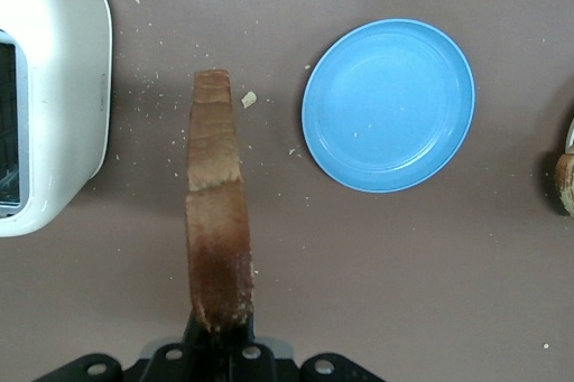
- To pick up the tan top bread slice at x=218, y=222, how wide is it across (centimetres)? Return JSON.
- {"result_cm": 1.8}
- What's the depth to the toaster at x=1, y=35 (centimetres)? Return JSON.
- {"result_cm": 30.8}
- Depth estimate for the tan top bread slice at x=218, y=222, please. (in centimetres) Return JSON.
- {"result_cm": 13.1}
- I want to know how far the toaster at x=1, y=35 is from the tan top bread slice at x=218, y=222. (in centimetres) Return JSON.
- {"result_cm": 26.5}
